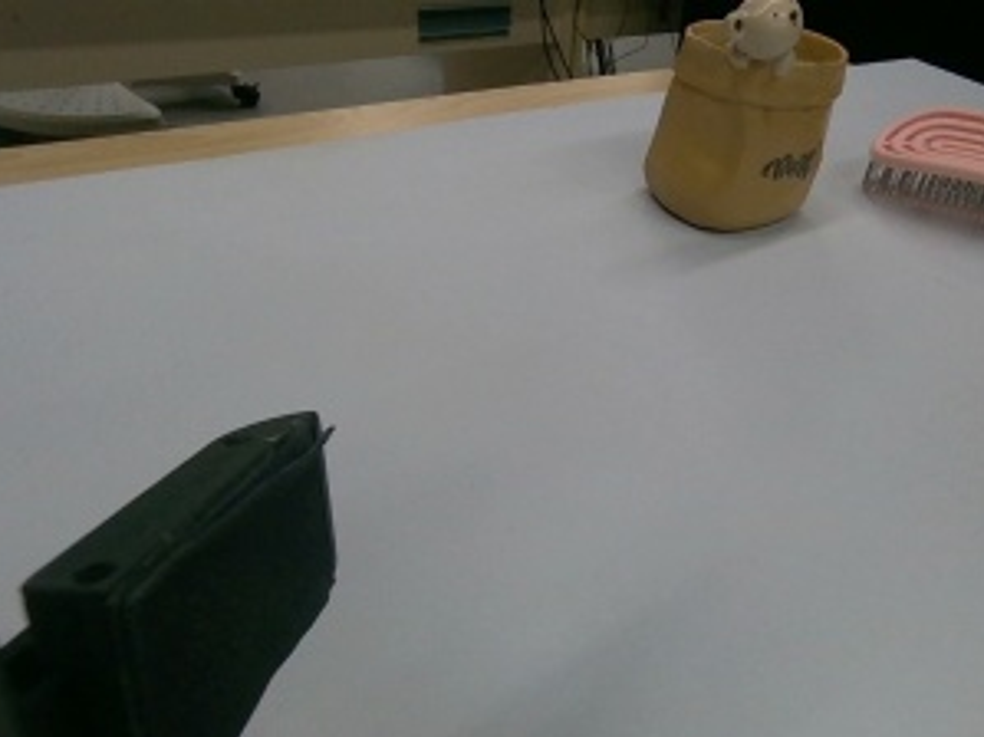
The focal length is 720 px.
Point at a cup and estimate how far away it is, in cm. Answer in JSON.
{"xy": [742, 139], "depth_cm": 31.0}
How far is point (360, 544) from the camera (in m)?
0.184
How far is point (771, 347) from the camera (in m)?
0.274
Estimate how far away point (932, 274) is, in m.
0.335
